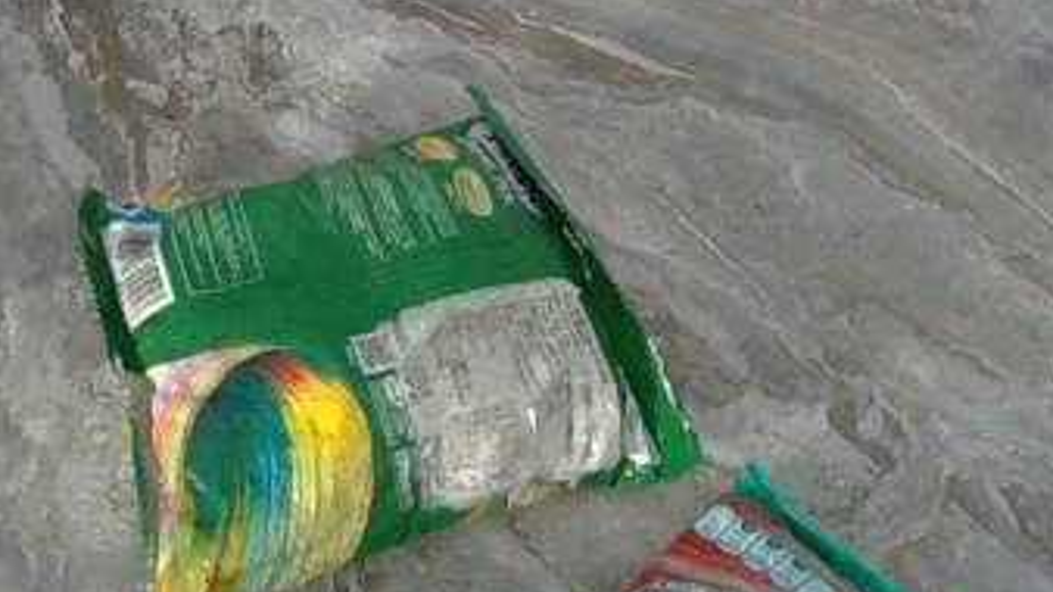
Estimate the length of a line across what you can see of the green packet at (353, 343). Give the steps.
Actual size ≈ 14.2 cm
Opposite edges: (132, 415), (600, 264)
Apparent size = √((600 - 132)² + (415 - 264)²) = 492 px
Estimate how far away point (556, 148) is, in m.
0.419
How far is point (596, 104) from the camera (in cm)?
43.1
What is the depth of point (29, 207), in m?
0.388
